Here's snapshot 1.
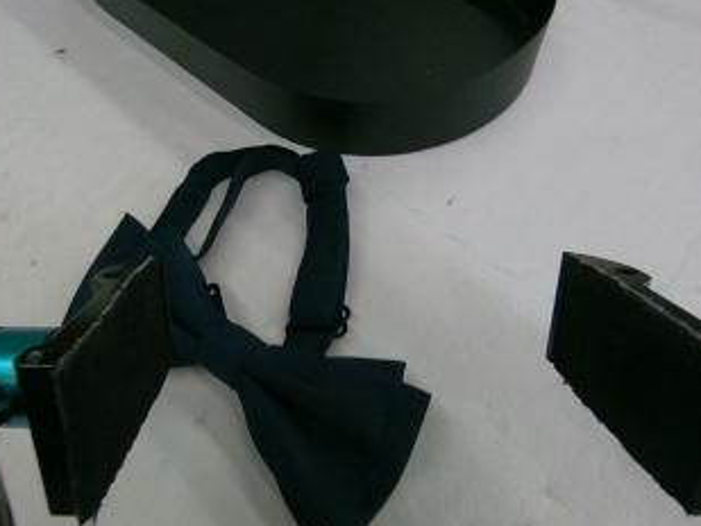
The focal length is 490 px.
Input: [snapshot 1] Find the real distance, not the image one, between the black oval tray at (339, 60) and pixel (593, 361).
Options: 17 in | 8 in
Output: 8 in
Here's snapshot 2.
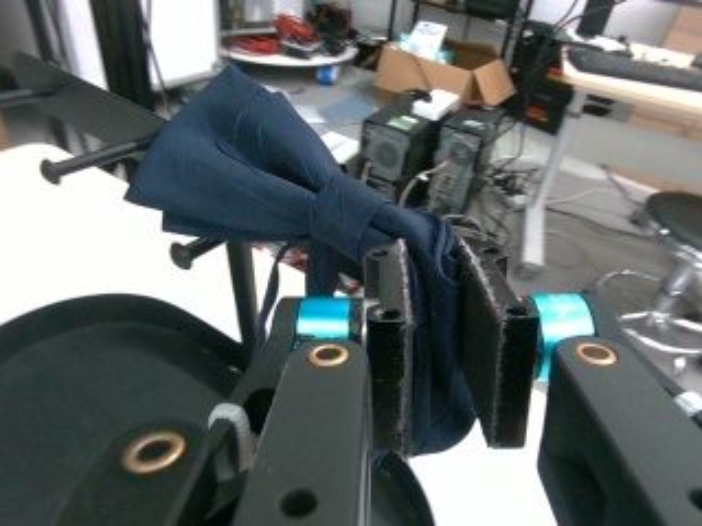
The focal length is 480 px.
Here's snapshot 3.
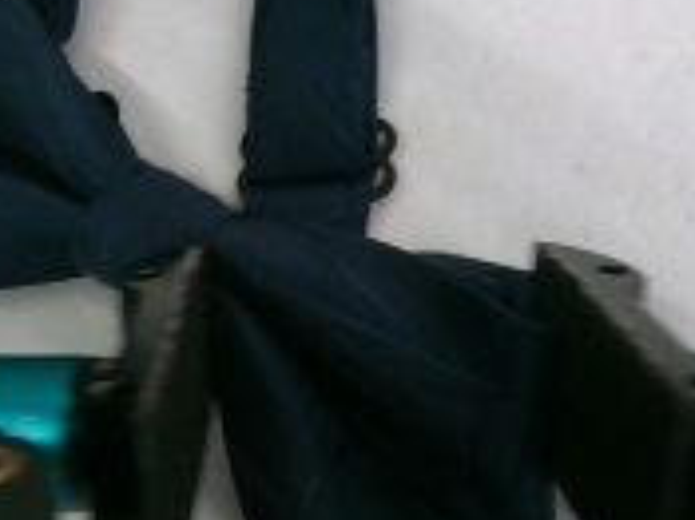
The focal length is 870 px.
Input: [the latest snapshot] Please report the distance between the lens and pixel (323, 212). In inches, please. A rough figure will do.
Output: 4 in
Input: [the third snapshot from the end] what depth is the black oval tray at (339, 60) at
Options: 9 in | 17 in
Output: 9 in
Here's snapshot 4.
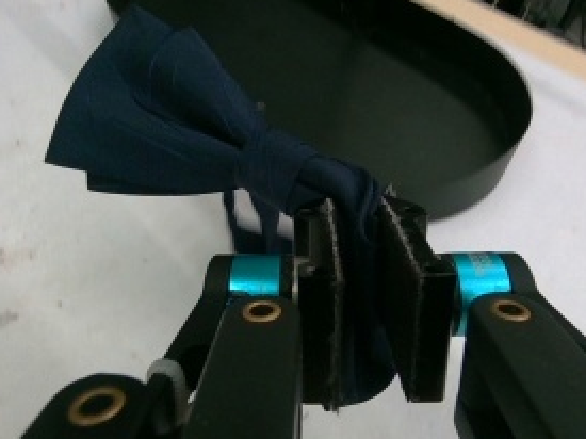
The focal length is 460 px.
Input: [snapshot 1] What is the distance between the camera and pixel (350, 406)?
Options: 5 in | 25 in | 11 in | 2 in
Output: 5 in
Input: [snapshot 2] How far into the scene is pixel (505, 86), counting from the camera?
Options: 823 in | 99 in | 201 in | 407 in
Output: 99 in
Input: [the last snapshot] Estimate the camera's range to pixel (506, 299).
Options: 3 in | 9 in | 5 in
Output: 3 in
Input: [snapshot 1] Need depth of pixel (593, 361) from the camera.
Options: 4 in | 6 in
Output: 4 in
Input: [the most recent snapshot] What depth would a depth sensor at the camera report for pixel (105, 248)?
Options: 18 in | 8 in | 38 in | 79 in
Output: 8 in
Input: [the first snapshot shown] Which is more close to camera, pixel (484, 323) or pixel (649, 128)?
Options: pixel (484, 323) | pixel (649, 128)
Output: pixel (484, 323)
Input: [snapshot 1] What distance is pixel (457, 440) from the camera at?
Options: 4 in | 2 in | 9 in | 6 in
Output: 6 in
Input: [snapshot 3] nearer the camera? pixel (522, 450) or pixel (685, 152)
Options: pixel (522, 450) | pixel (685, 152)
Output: pixel (522, 450)
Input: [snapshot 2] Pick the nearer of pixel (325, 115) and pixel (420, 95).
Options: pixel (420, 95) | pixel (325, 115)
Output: pixel (420, 95)
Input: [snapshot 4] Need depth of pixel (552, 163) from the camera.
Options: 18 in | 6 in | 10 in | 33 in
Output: 10 in
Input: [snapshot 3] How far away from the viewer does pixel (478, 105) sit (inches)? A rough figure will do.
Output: 5 in
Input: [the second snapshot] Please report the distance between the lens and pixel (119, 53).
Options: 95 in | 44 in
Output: 44 in
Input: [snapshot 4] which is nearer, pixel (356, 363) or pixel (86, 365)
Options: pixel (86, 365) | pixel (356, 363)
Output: pixel (356, 363)
